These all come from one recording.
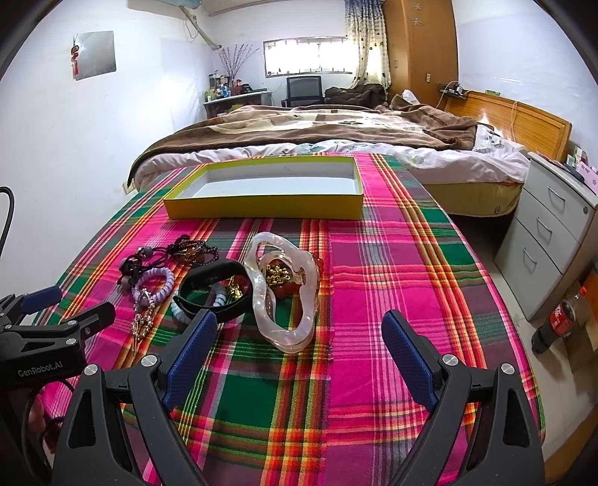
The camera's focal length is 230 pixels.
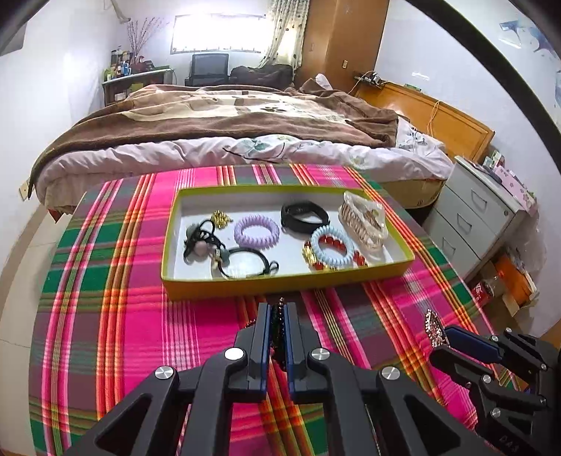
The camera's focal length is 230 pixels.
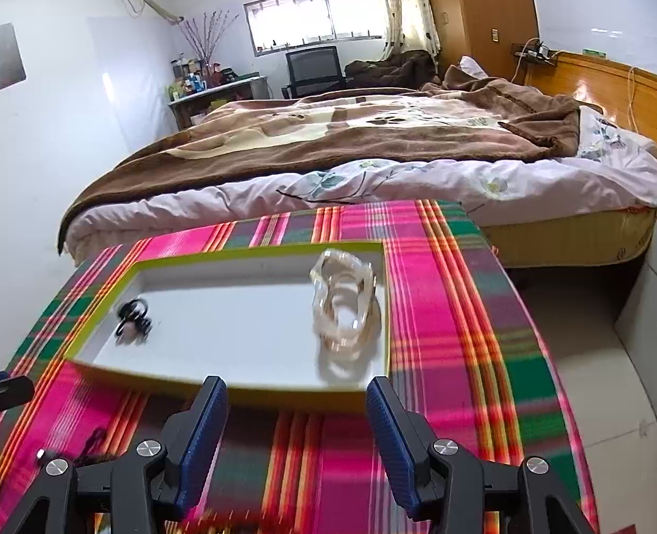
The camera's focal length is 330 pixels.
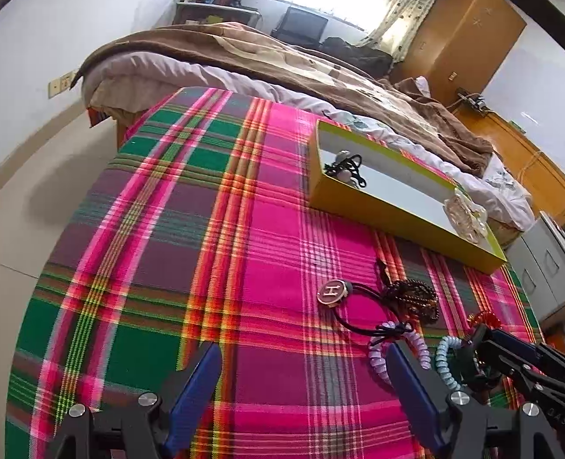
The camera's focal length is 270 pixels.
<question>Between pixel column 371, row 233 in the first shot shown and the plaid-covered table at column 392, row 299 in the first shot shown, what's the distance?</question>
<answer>Around 94 millimetres.</answer>
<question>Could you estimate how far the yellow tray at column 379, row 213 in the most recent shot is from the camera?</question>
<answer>Approximately 235 millimetres.</answer>
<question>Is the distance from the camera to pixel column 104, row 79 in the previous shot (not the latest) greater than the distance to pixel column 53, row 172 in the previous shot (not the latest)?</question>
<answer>Yes</answer>
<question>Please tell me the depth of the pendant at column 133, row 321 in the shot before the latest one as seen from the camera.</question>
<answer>I'd estimate 270 millimetres.</answer>
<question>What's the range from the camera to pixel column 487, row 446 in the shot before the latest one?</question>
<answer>158 millimetres or so.</answer>
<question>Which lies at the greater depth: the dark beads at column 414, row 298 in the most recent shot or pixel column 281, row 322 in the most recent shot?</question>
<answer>My answer is the dark beads at column 414, row 298 in the most recent shot.</answer>
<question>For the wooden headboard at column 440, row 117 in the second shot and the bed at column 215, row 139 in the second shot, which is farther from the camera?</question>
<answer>The wooden headboard.</answer>
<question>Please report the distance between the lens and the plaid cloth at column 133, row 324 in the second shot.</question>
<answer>The depth is 163 millimetres.</answer>
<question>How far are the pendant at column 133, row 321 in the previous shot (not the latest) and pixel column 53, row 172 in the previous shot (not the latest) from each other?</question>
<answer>roughly 1562 millimetres</answer>
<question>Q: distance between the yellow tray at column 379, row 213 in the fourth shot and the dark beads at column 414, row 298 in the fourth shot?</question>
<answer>My estimate is 84 millimetres.</answer>
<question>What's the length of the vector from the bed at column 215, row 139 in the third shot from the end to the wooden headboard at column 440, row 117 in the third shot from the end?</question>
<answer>Approximately 1488 millimetres.</answer>
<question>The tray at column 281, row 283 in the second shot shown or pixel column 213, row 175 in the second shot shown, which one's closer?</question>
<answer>Should be the tray at column 281, row 283 in the second shot shown.</answer>
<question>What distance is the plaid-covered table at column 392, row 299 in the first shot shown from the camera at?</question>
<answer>Around 177 millimetres.</answer>
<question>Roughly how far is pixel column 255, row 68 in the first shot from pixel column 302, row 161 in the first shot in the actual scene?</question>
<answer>About 2874 millimetres apart.</answer>
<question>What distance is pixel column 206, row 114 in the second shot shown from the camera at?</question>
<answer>Estimated at 864 millimetres.</answer>
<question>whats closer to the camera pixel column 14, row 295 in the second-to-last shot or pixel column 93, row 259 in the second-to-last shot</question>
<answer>That would be pixel column 93, row 259 in the second-to-last shot.</answer>
